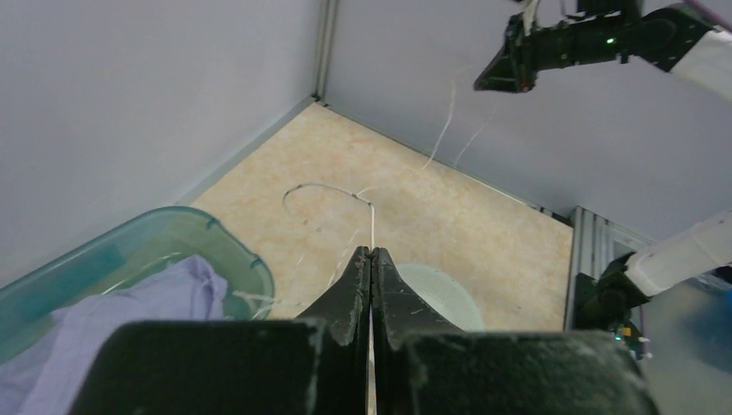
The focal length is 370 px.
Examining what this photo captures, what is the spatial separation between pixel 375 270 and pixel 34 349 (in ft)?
1.749

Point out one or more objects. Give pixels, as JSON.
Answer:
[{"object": "whitish cable", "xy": [320, 184]}]

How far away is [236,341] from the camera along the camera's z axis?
0.111 ft

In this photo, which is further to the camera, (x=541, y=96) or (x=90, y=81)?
(x=541, y=96)

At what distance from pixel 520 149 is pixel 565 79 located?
0.184 m

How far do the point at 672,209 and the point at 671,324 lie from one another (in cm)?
25.5

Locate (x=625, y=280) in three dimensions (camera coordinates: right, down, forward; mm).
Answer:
(407, 117, 593)

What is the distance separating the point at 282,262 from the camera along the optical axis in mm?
643

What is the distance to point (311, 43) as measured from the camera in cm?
89.0

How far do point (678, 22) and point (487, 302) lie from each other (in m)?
0.482

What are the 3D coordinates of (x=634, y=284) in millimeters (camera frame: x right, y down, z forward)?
(413, 121, 582)

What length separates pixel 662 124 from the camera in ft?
2.389

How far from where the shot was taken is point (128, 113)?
20.22 inches

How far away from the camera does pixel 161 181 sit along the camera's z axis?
0.635 meters

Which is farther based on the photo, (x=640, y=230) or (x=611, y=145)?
(x=640, y=230)

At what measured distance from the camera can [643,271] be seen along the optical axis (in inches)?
22.57

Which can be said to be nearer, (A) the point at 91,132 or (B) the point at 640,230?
(A) the point at 91,132

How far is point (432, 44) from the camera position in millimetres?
824
